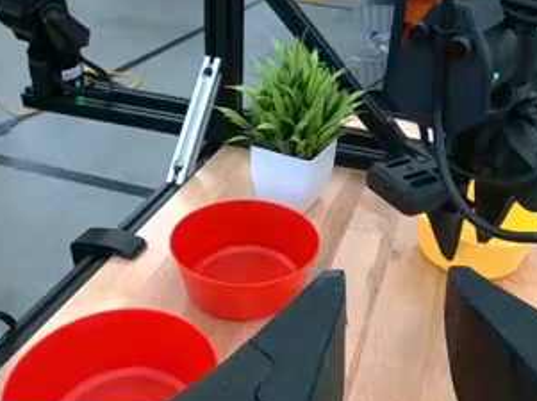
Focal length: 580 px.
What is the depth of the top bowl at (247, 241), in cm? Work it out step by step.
Real span ≈ 11.5 cm
Opposite edges: (185, 281), (315, 230)
Span in the image = sqrt((315 - 185)^2 + (281 - 230)^2) = 140 px
Distance = focal length * real span / span in the image = 580 * 11.5 / 140 = 47.6 cm
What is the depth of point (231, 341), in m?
0.427
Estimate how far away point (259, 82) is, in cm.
54.4
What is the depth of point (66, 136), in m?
2.371
